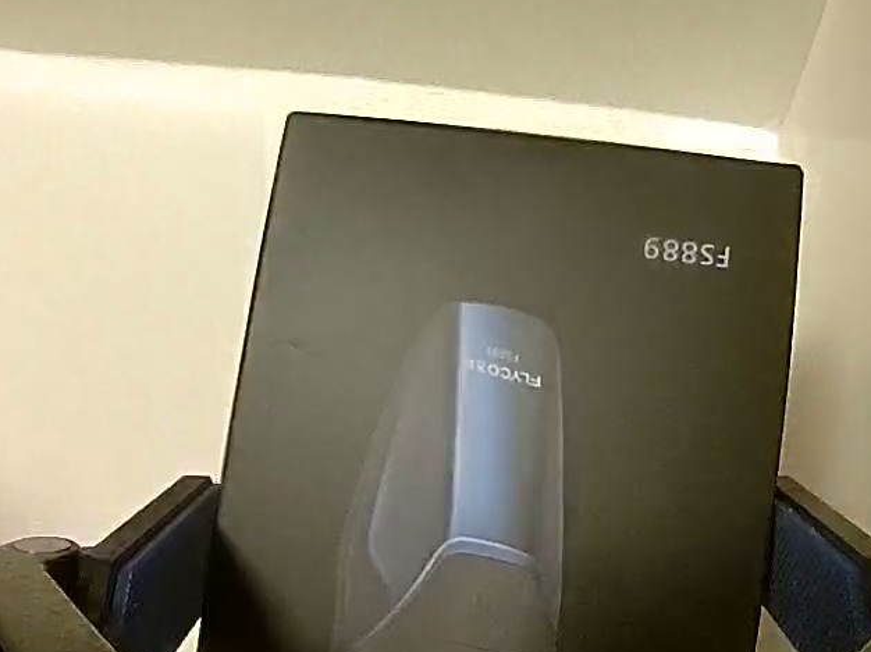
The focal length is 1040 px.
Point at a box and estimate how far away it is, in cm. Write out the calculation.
Location: (507, 433)
Opposite edges: (228, 441), (769, 507)
Apparent size = sqrt((769 - 228)^2 + (507 - 441)^2) = 545 px
Physical size: about 6.9 cm
Distance from the camera = focal length * physical size / apparent size = 1040 * 6.9 / 545 = 13.2 cm
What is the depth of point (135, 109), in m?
0.307
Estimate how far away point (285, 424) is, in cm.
13.0
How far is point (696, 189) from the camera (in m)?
0.135
